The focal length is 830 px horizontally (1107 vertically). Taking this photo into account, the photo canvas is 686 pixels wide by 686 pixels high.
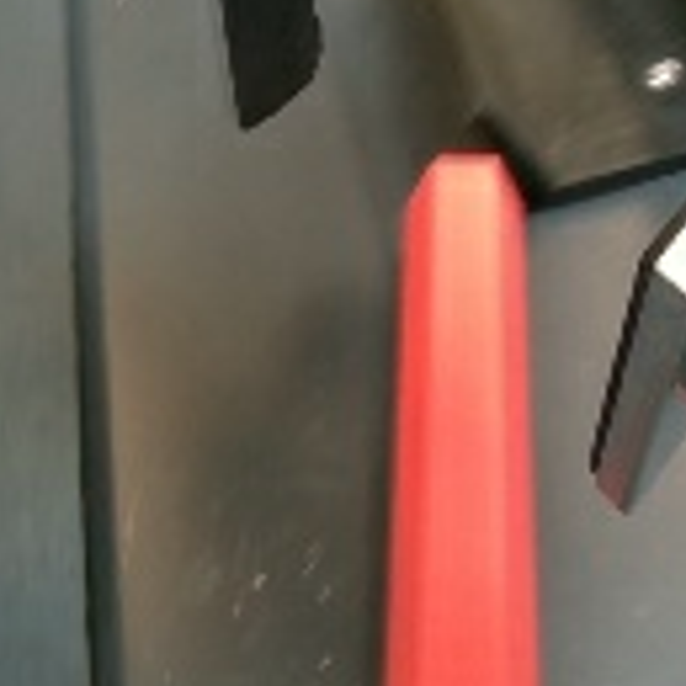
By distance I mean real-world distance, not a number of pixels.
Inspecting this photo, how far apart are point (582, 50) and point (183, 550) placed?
0.604ft

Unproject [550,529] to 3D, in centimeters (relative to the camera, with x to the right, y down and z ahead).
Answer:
(5.3, 3.6, 20.9)

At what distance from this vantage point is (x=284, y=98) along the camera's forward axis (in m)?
0.187

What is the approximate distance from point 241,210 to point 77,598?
0.369 ft

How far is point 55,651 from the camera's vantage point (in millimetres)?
189

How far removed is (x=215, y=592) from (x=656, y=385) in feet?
0.423

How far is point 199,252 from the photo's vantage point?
10.49 inches

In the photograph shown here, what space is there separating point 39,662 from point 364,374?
102mm

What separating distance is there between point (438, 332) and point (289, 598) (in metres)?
0.062

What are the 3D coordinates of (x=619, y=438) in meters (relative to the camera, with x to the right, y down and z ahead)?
(0.043, 0.011, 0.127)

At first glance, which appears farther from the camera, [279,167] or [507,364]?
[279,167]

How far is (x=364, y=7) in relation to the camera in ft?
1.049

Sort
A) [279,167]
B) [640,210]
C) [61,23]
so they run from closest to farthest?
1. [640,210]
2. [279,167]
3. [61,23]

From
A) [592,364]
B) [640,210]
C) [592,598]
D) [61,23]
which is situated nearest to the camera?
[592,598]

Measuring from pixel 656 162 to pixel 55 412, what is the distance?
188 millimetres

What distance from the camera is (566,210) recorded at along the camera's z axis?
262 mm

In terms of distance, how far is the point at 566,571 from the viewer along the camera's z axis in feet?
0.667

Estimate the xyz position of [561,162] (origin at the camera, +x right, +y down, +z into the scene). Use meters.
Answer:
(0.069, -0.043, 0.262)

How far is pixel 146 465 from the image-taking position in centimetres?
23.0

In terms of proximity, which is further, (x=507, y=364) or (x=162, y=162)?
(x=162, y=162)

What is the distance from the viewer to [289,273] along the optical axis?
0.259 m

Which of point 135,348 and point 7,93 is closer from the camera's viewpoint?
point 135,348

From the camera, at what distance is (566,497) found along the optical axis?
0.213 metres
